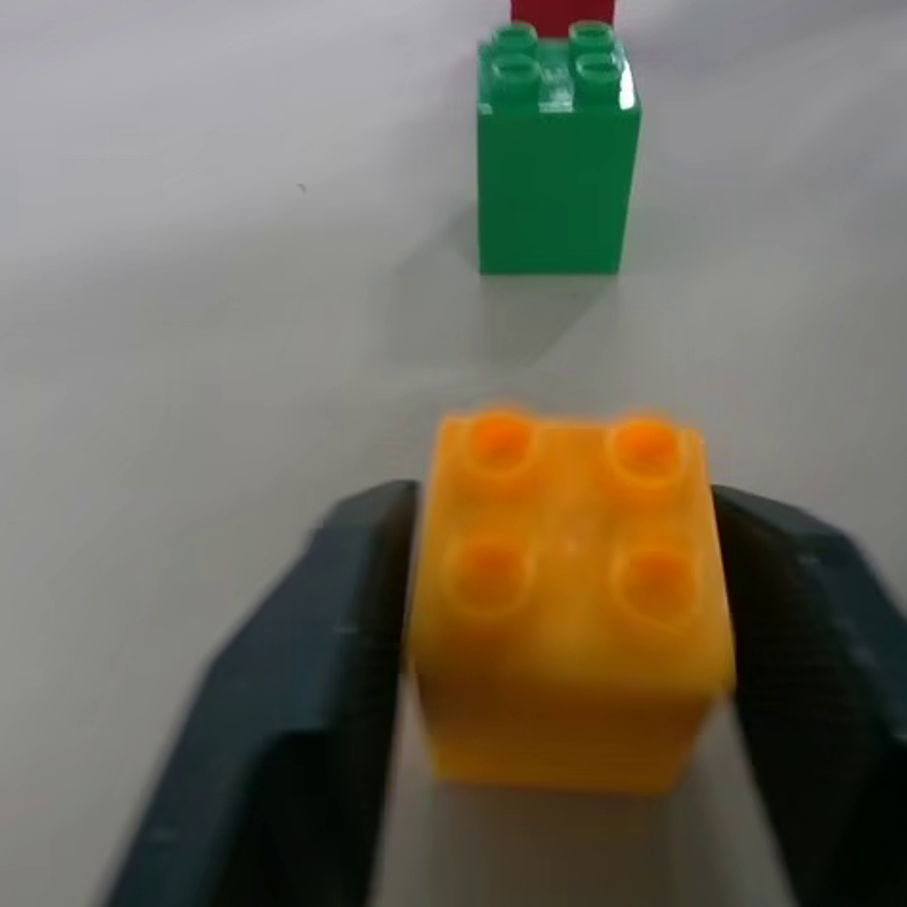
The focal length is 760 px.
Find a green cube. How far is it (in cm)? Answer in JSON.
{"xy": [559, 110], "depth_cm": 13.8}
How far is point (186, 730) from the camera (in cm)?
6.1
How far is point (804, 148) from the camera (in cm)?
19.2
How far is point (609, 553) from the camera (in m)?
0.08
